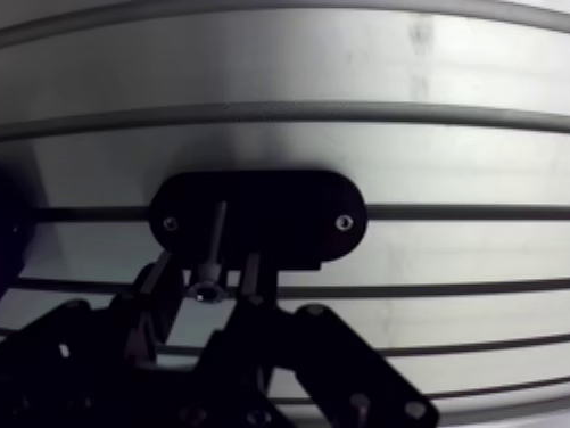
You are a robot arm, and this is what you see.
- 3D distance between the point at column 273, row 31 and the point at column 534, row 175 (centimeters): 14
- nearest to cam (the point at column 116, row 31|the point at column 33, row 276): point at column 116, row 31
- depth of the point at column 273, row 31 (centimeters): 17
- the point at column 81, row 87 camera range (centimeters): 18
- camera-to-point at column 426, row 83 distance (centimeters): 18
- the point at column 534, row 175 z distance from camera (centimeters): 19
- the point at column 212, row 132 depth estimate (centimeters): 19
